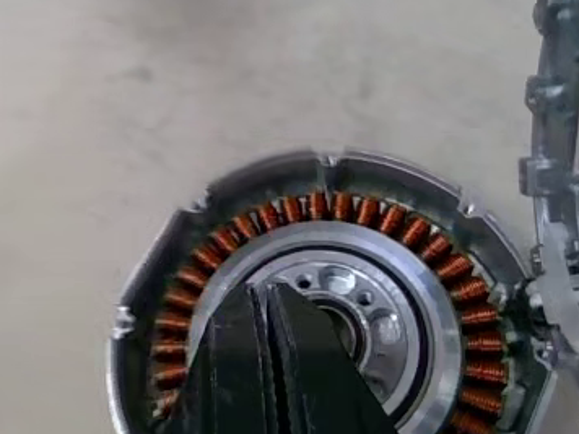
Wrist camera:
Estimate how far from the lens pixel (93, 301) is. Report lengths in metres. It's 0.171 m away.
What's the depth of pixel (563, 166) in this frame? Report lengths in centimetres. Around 12.4 cm.
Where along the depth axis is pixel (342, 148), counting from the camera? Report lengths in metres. It's about 0.187 m away.
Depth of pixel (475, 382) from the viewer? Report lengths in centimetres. Somewhere near 13.6 cm.
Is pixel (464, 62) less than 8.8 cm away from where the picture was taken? nope
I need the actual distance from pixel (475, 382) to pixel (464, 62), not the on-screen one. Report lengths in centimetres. About 10.0 cm, straight-line.
